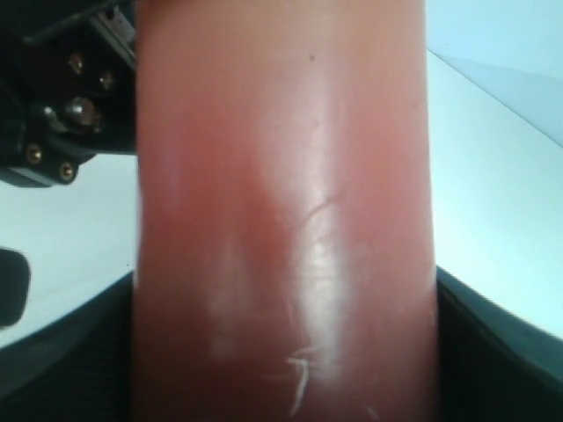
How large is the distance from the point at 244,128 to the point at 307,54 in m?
0.019

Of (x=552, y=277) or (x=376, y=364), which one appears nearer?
(x=376, y=364)

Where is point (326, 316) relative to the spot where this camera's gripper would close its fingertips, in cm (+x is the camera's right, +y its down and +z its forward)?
(0.7, -1.1, -4.0)

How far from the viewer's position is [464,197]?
0.348 metres

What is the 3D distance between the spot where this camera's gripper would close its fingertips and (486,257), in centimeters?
24.3

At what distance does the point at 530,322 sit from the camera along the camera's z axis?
28.6 cm

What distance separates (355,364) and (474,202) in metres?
0.314

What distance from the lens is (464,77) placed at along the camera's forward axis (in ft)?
1.454

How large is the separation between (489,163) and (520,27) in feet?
0.380

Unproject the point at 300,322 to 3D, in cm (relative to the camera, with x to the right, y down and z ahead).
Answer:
(0.4, 2.4, 8.0)

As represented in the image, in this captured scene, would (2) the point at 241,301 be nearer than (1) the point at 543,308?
Yes

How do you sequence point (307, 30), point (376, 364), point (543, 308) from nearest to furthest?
point (376, 364)
point (307, 30)
point (543, 308)

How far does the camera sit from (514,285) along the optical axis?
0.302m

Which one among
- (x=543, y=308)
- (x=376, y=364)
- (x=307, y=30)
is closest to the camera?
(x=376, y=364)

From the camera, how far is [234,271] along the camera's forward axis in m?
0.083

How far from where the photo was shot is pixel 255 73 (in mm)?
86

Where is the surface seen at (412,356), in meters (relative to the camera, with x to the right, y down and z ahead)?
(0.026, 0.033, 0.087)

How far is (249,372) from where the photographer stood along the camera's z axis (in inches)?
2.48

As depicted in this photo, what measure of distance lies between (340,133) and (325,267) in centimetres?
2.7

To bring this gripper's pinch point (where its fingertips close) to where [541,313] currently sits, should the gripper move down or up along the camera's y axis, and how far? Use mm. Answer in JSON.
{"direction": "down", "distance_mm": 45}

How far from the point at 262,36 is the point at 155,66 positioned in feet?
0.084

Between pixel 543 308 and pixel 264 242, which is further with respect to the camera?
pixel 543 308

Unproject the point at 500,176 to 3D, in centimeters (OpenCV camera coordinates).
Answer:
(18.2, -1.4, 36.3)

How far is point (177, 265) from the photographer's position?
87mm

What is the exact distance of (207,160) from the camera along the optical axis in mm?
87

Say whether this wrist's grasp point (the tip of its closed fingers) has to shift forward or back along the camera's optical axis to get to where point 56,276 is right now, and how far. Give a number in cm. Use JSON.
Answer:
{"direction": "forward", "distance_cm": 18.3}

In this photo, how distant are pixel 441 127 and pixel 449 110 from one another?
27 mm
